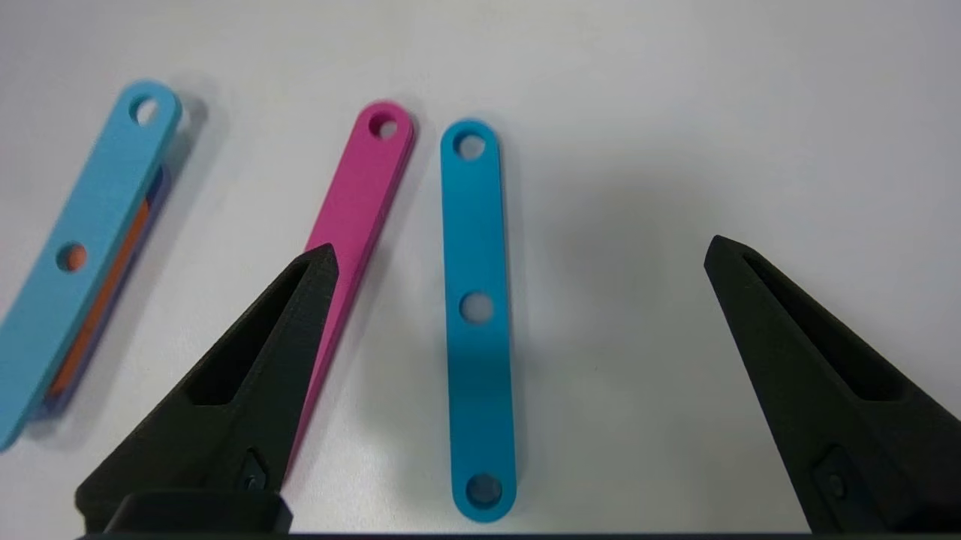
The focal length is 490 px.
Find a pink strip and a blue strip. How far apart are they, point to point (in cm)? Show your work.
Pink strip: at (348, 223), depth ≈ 14.9 cm
Blue strip: at (475, 256), depth ≈ 14.7 cm
Gap across the image ≈ 4.0 cm
Depth gap = 14.9 − 14.7 = 0.2 cm
Distance = √(gap across the image² + depth gap²) = √(4.0² + 0.2²) = 4.0 cm
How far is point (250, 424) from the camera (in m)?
0.080
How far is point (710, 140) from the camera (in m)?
0.158
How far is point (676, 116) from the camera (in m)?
0.160
